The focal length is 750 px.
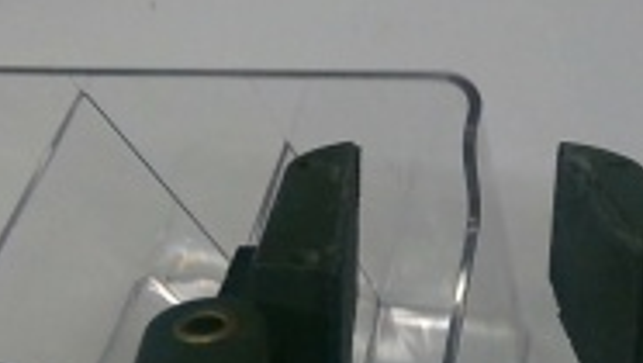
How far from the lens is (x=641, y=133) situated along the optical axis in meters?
0.22

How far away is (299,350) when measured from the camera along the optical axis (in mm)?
77

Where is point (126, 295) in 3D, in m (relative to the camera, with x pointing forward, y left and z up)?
(0.253, 0.063, -0.037)

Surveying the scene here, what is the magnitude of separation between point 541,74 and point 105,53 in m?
0.18

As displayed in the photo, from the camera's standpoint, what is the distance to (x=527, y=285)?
20.8 centimetres

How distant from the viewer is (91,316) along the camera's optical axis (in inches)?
9.91

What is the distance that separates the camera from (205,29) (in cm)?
31.3

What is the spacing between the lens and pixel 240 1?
1.034 ft

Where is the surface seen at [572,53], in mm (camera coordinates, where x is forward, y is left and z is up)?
(247, -85, 43)

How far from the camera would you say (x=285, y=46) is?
29.2 centimetres

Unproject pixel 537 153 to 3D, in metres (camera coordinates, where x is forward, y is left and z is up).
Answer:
(0.230, -0.068, 0.009)

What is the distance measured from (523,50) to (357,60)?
60 millimetres

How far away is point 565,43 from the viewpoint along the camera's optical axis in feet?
0.82

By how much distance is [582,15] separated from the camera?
25.4cm
